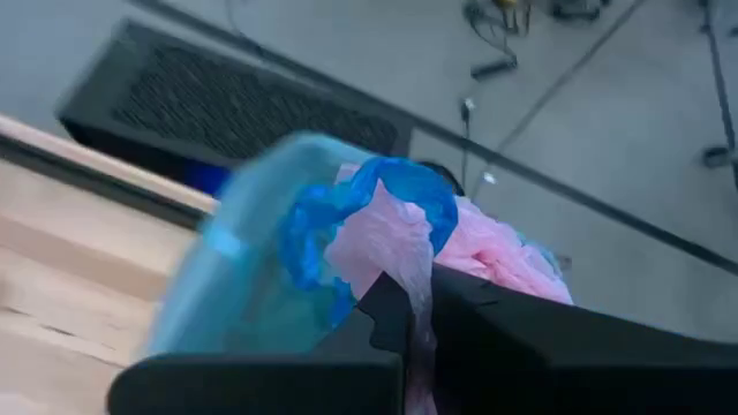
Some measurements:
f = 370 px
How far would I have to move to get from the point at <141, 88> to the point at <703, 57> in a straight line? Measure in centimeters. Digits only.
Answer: 347.7
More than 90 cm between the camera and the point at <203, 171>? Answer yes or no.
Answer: No
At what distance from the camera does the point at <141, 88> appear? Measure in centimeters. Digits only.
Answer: 65.2
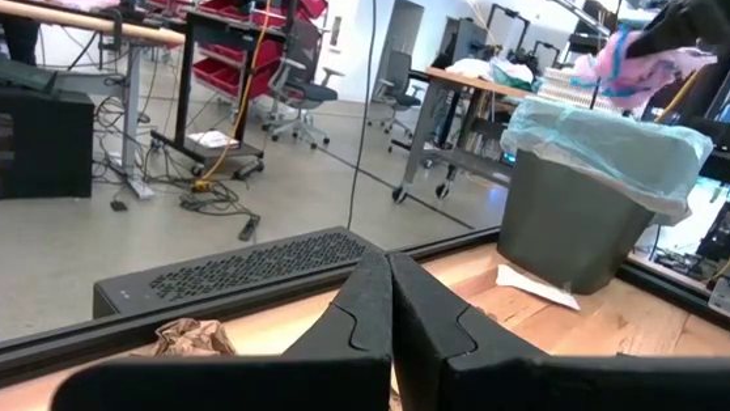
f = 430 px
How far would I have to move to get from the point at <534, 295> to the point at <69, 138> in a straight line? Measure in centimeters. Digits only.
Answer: 211.0
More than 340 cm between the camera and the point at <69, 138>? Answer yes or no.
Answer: No
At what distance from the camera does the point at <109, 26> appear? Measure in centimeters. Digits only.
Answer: 177.8
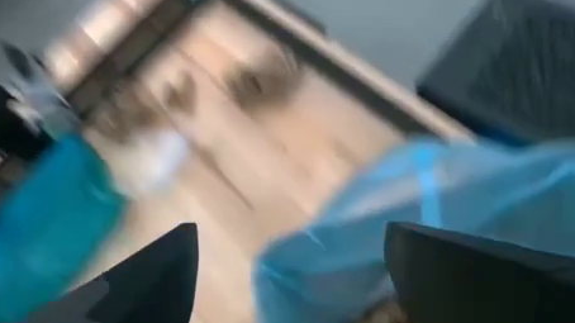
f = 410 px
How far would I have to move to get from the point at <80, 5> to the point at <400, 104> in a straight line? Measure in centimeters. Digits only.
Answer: 190.7
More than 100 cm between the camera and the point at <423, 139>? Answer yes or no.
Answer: No
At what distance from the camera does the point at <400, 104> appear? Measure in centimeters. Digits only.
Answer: 49.0
